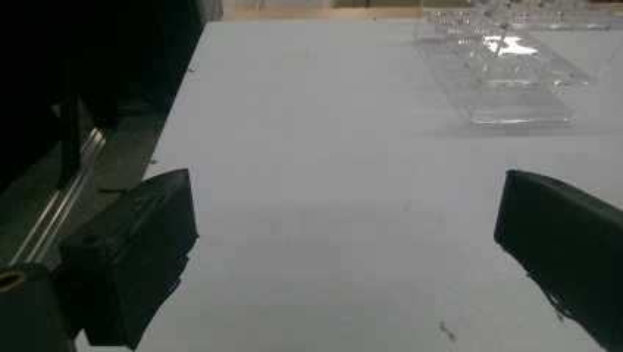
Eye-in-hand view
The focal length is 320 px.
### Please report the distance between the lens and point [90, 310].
5.9cm.

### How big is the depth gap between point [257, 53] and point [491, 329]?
18.6cm.

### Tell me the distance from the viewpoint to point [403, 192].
18.7cm.

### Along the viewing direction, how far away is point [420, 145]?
21.9cm.

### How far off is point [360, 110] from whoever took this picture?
24.8cm.

